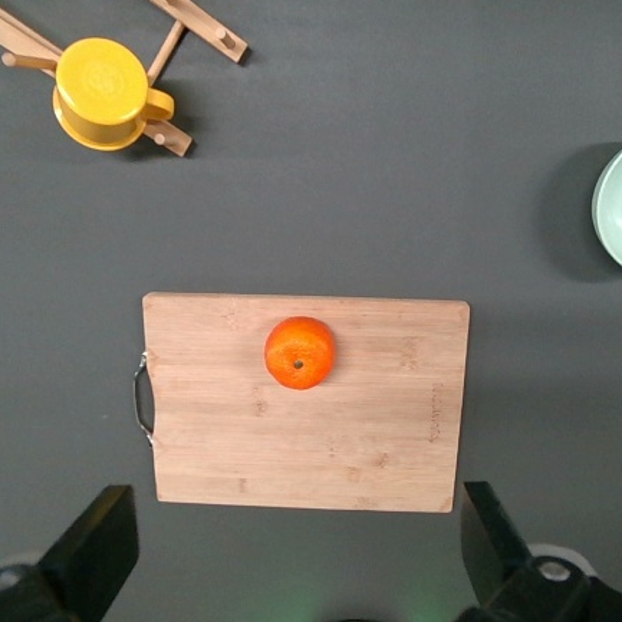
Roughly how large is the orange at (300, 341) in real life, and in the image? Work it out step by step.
Physical size ≈ 7.1 cm
Edges: (300, 316), (300, 388)
Size in the image = 388 - 316 = 72 px
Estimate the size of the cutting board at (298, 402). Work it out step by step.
Physical size ≈ 32.3 cm
Edges: (154, 398), (460, 407)
Size in the image = √((460 - 154)² + (407 - 398)²) = 306 px
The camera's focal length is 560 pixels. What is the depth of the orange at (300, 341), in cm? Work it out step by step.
Depth = focal length · physical size / size in the image = 560 · 7.1 / 72 = 55.2 cm
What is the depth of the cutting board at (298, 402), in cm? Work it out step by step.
Depth = focal length · physical size / size in the image = 560 · 32.3 / 306 = 59.1 cm
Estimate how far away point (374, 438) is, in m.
0.593
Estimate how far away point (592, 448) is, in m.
0.604
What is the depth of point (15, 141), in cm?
54.0
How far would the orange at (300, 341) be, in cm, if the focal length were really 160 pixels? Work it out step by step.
Depth = focal length · physical size / size in the image = 160 · 7.1 / 72 = 15.8 cm
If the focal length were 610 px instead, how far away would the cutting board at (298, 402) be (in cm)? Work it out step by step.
Depth = focal length · physical size / size in the image = 610 · 32.3 / 306 = 64.4 cm
